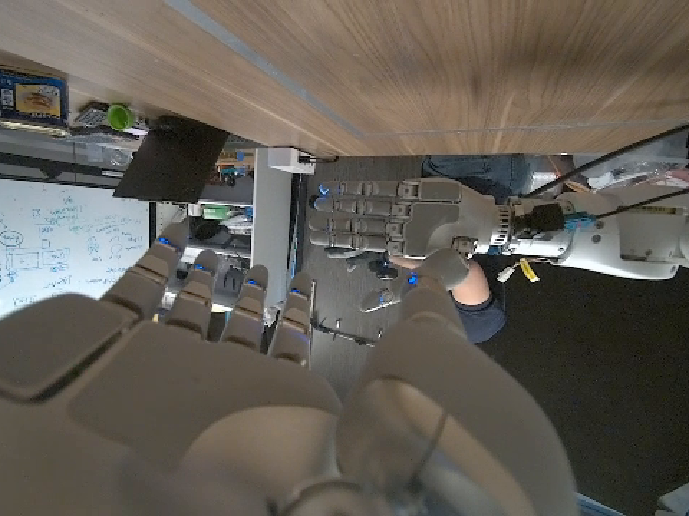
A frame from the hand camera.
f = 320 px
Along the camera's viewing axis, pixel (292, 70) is 14.1 in out.
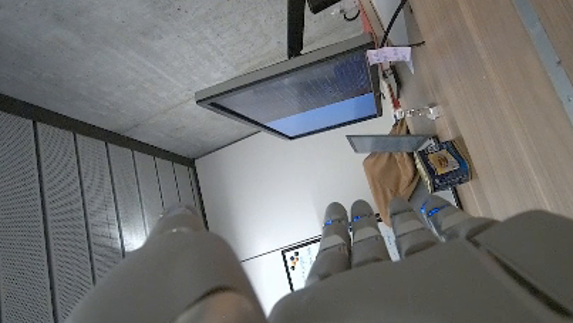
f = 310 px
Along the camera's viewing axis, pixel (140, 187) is 79.2 in out.
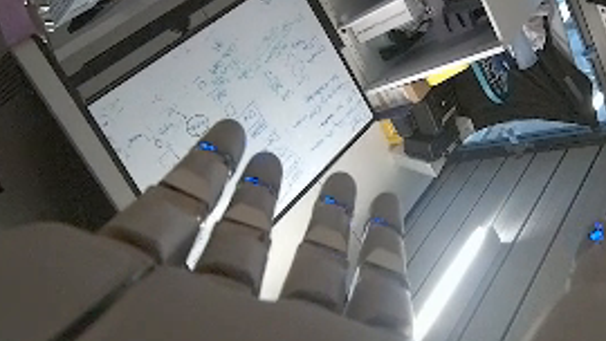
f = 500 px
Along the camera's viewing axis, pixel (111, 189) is 19.6 in out.
